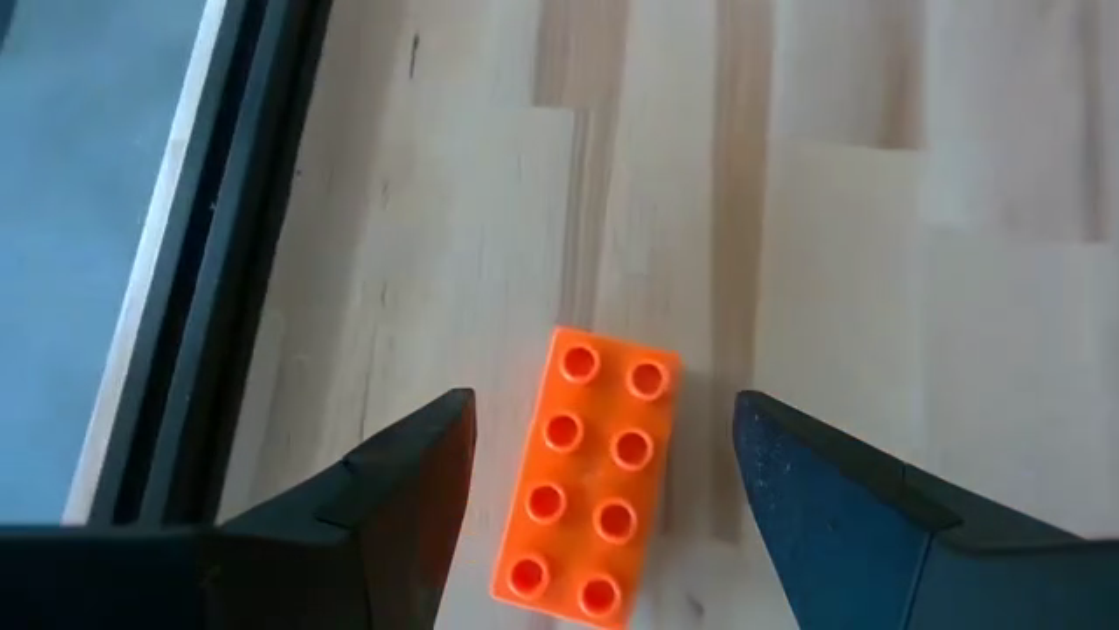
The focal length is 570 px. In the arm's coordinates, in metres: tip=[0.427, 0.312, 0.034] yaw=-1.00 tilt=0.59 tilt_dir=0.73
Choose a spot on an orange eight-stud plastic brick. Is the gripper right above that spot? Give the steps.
Orange eight-stud plastic brick: at (586, 473)
Spot straight below the gripper: (617, 423)
Offset right in the picture ≈ -0.006 m
Offset up in the picture ≈ -0.010 m
Picture right, in the arm's axes = (cos(yaw), sin(yaw)) = (cos(-1.00), sin(-1.00)) = (0.540, -0.841)
Picture up, in the arm's axes = (-sin(yaw), cos(yaw)) = (0.841, 0.540)
Move = offset right * picture right + offset up * picture up = -0.006 * (0.540, -0.841) + (-0.010) * (0.841, 0.540) = (-0.012, 0.000) m
New position = tip + move = (0.427, 0.312) + (-0.012, 0.000) = (0.415, 0.312) m
Length of the move = sqrt((-0.012)^2 + 0.000^2) = 0.012 m
Lined up (within 0.02 m)? 0.012 < 0.02, so yes
